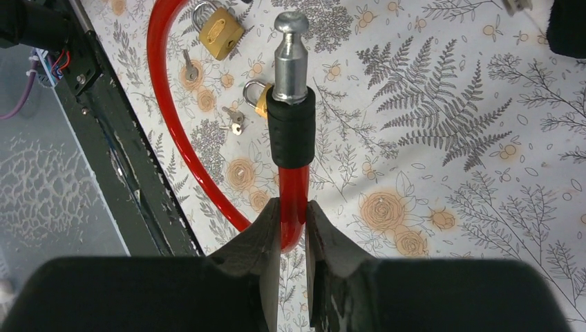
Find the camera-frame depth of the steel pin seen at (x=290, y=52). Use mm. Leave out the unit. 87
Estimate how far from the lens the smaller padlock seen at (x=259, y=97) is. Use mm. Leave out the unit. 350
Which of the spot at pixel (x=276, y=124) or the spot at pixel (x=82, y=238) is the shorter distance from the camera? spot at pixel (x=276, y=124)
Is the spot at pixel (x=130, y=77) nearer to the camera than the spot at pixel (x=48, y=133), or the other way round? spot at pixel (x=130, y=77)
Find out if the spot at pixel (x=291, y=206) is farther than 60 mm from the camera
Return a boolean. true
